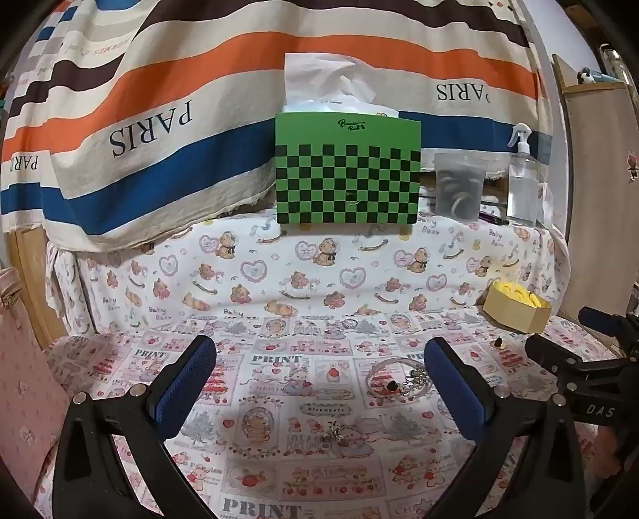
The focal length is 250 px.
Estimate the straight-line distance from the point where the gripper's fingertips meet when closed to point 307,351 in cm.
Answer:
15.1

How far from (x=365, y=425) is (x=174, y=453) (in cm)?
16.3

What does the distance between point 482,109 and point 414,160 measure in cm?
23.7

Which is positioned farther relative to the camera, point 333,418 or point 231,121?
point 231,121

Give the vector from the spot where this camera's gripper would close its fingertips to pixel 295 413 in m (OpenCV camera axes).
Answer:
(-0.019, 0.091, 0.053)

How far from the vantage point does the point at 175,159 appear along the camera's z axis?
25.0 cm

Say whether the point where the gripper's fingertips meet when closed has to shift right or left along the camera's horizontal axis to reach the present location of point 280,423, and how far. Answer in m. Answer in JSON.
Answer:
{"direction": "left", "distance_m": 0.030}

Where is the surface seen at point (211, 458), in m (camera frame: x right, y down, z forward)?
(-0.082, 0.149, 0.133)

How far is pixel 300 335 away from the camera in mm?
298

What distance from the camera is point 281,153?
0.251m

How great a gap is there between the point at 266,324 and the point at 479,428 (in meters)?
0.305

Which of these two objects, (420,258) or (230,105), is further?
(420,258)

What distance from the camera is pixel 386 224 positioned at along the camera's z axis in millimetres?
308

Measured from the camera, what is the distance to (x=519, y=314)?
0.257m

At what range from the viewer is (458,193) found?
32.1 cm

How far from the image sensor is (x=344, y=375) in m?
0.234

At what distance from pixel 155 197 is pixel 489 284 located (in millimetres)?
530

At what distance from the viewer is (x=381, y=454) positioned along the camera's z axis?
0.460ft

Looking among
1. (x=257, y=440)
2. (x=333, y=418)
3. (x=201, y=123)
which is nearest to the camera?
(x=257, y=440)

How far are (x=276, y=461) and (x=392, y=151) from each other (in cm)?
32.3

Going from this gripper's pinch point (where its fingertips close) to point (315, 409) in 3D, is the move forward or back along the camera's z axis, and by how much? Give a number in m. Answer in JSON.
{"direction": "forward", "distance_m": 0.060}

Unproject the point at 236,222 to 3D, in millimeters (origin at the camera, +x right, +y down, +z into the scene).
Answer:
(-106, -58, 306)

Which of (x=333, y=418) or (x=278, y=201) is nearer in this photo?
(x=333, y=418)

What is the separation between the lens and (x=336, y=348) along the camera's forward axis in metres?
0.278

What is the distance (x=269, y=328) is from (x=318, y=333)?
67mm

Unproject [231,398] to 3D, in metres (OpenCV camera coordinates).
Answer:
(-0.080, 0.123, 0.196)

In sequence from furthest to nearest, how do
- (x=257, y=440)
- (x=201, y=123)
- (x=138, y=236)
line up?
(x=138, y=236)
(x=201, y=123)
(x=257, y=440)
